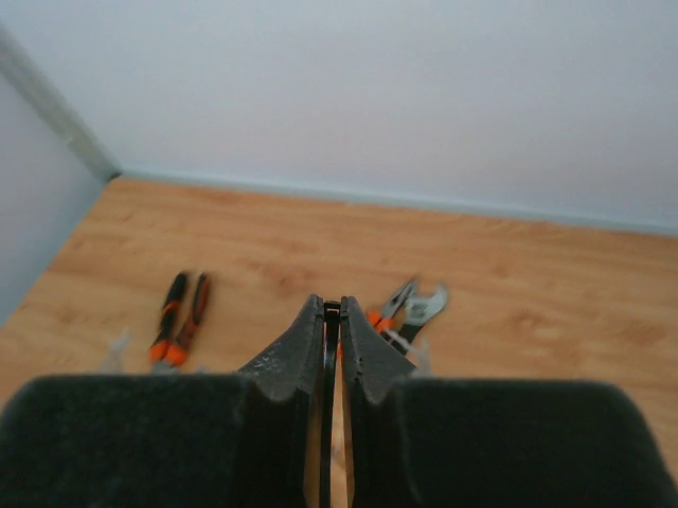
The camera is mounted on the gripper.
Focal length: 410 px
Checking the point at (448,332) against the point at (27,491), the one with less depth is the point at (27,491).
The distance from the camera to the point at (392,198) is 24.6 inches.
Comparing how far the point at (33,394) and the point at (333,151) are from the camera, the nearer is the point at (33,394).
The range from the camera to the point at (163,35) is 20.0 inches.
The estimated depth of the point at (494,184) from the camera is 21.7 inches.
The segment joining the point at (494,184) and the point at (448,332) has a length of 8.3 inches.
